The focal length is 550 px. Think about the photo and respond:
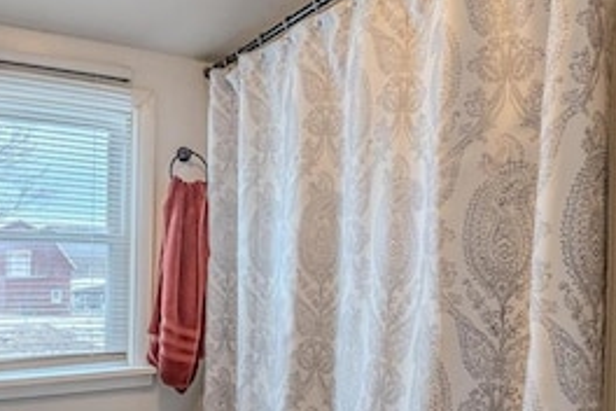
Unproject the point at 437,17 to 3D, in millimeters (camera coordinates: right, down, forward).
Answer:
(241, -367, 1199)

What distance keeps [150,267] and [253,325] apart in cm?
58

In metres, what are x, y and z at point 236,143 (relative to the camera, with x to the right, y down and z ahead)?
(-0.29, -0.22, 2.04)

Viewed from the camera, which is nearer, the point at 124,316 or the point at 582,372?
the point at 582,372

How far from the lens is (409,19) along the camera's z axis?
1.37 meters

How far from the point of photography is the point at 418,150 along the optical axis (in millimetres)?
1231

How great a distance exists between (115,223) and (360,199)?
1132 mm

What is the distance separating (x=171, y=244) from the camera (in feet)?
6.57

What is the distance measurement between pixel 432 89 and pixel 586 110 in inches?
12.1

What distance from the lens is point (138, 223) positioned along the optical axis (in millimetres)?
2092

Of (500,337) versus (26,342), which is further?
(26,342)

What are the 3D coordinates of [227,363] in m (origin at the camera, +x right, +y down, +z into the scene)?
(-0.31, 0.58, 1.95)

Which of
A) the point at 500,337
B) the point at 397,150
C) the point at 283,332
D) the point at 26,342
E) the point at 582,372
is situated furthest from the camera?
the point at 26,342

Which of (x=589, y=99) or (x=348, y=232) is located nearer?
(x=589, y=99)

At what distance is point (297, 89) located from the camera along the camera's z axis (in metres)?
1.63

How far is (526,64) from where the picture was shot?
42.5 inches

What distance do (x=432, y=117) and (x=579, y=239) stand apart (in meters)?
0.37

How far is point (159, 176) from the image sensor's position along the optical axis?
7.02 ft

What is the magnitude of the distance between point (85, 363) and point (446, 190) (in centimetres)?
155

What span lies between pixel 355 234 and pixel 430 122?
34cm

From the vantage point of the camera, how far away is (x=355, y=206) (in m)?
1.40

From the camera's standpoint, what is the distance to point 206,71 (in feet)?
7.39

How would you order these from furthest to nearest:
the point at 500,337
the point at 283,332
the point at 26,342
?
1. the point at 26,342
2. the point at 283,332
3. the point at 500,337
